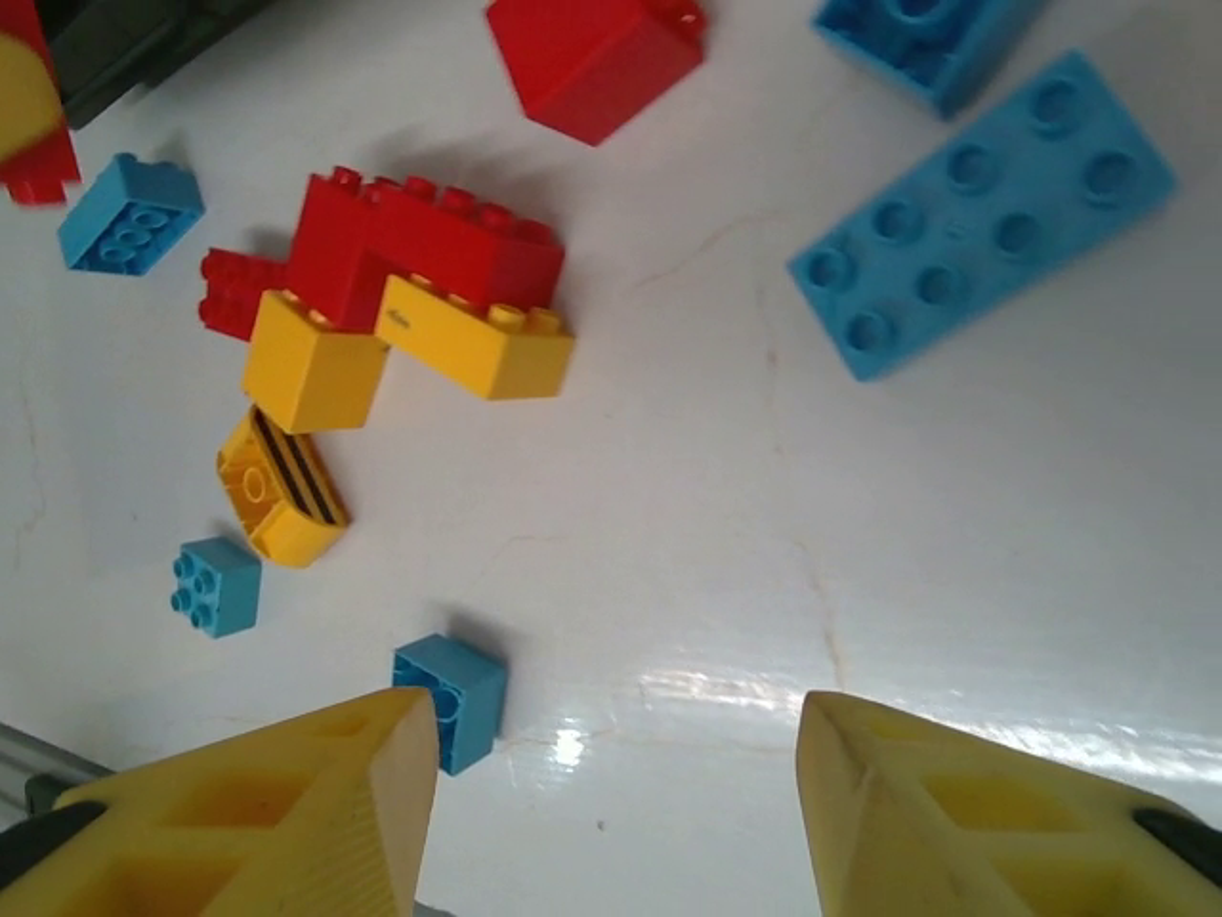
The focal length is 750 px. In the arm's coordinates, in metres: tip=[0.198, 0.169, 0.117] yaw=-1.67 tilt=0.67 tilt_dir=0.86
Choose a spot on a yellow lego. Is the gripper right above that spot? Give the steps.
Yellow lego: pixel (503, 354)
Going straight down, the gripper lands at: (852, 561)
Error right in the image ≈ -0.084 m
Error up in the image ≈ 0.050 m
Image right, in the arm's axes = (cos(yaw), sin(yaw)) = (cos(-1.67), sin(-1.67)) = (-0.099, -0.995)
Image up, in the arm's axes = (-sin(yaw), cos(yaw)) = (0.995, -0.099)
Move = error right * image right + error up * image up = -0.084 * (-0.099, -0.995) + 0.050 * (0.995, -0.099) = (0.058, 0.079) m
Goal = tip + move = (0.198, 0.169) + (0.058, 0.079) = (0.256, 0.248) m
Distance to move = sqrt(0.058^2 + 0.079^2) = 0.098 m
Lined up (within 0.02 m)? 0.098 >= 0.02, so no
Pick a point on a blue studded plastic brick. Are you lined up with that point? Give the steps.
Blue studded plastic brick: pixel (1054, 170)
Going straight down, the gripper lands at: (852, 561)
Error right in the image ≈ 0.039 m
Error up in the image ≈ 0.082 m
Image right, in the arm's axes = (cos(yaw), sin(yaw)) = (cos(-1.67), sin(-1.67)) = (-0.099, -0.995)
Image up, in the arm's axes = (-sin(yaw), cos(yaw)) = (0.995, -0.099)
Move = error right * image right + error up * image up = 0.039 * (-0.099, -0.995) + 0.082 * (0.995, -0.099) = (0.078, -0.047) m
Goal = tip + move = (0.198, 0.169) + (0.078, -0.047) = (0.276, 0.122) m
Distance to move = sqrt(0.078^2 + (-0.047)^2) = 0.091 m
Lined up (within 0.02 m)? 0.091 >= 0.02, so no
